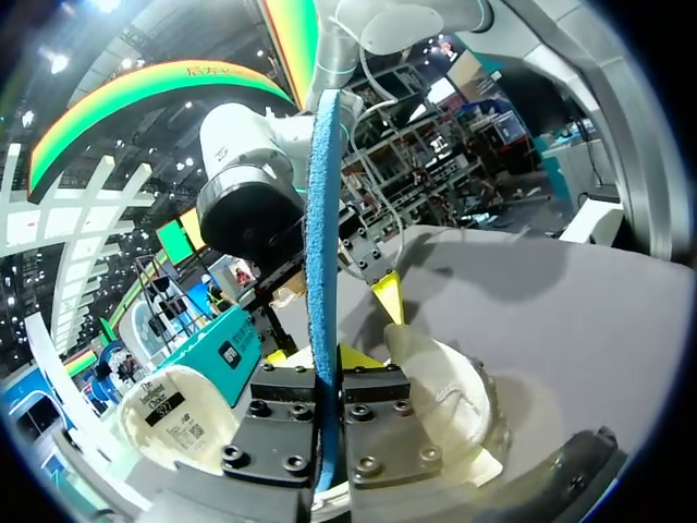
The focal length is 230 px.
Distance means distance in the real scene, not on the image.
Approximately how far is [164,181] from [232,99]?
10.027 feet

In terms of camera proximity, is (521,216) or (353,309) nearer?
(353,309)

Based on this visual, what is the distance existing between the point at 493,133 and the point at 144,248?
32.788 ft

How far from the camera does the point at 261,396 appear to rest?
71 mm

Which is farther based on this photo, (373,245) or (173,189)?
(173,189)

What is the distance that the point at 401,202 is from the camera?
89.77 inches

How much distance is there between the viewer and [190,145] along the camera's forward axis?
437.2 cm

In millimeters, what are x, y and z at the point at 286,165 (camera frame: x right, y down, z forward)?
(-58, -103, 230)

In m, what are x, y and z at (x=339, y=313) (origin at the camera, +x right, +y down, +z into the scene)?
(-0.003, 0.122, 0.526)

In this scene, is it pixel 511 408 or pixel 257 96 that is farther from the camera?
pixel 257 96

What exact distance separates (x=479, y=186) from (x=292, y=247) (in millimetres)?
2792

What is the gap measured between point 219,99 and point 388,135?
4.097 metres

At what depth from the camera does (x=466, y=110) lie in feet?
11.008

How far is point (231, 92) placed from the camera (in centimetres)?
352.4

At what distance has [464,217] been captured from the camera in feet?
7.775

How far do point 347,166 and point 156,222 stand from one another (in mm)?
6820

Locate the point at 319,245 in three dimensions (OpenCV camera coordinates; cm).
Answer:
(-0.6, -0.5, 7.1)

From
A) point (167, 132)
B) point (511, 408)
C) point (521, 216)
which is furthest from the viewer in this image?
point (167, 132)

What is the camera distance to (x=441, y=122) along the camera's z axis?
200.8cm

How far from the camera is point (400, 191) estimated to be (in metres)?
2.300

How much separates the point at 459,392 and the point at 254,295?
177 mm

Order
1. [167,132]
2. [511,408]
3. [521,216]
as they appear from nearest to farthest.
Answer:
[511,408] < [521,216] < [167,132]

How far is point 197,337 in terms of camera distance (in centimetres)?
64.9
